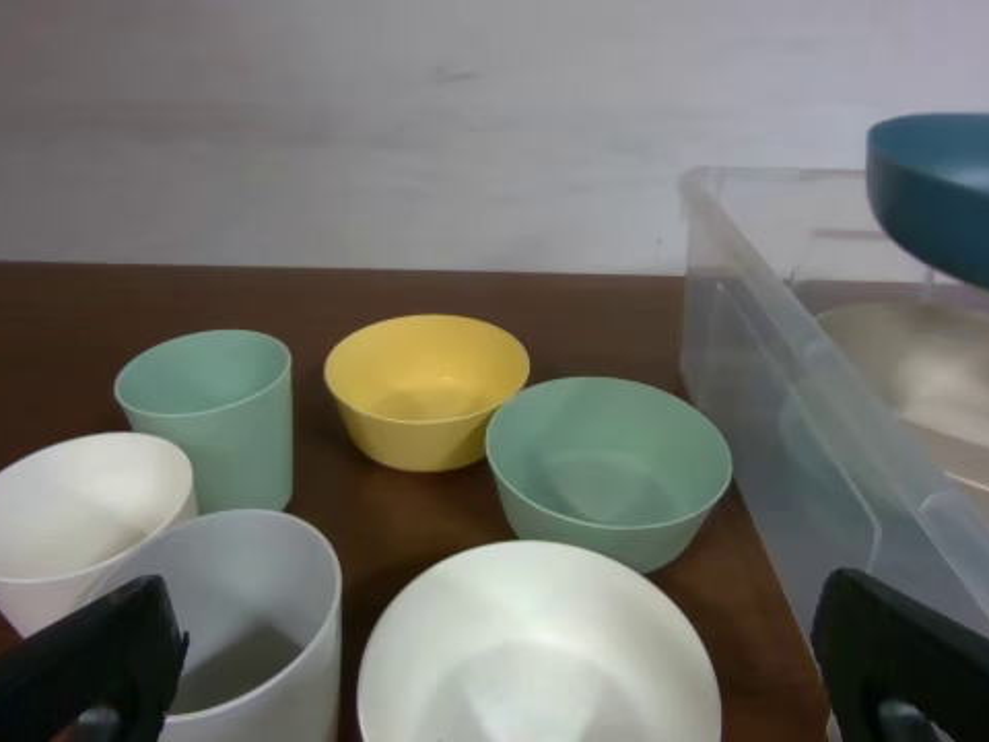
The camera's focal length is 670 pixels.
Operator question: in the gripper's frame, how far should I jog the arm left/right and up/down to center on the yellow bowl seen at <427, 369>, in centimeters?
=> left by 5.2 centimeters and down by 12.3 centimeters
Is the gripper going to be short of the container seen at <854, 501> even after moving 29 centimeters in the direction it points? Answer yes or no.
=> no
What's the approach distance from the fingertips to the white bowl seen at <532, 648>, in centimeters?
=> approximately 12.6 centimeters
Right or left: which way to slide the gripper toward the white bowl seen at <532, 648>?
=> right
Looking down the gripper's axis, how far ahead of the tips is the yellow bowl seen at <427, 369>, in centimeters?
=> approximately 33.1 centimeters
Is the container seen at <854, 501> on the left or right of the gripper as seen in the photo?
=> right
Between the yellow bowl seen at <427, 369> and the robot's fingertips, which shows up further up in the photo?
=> the yellow bowl seen at <427, 369>
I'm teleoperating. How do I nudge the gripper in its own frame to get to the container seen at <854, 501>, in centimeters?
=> right by 12.4 centimeters, down by 7.2 centimeters and forward by 12.1 centimeters
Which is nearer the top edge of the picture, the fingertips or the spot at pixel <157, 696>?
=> the fingertips
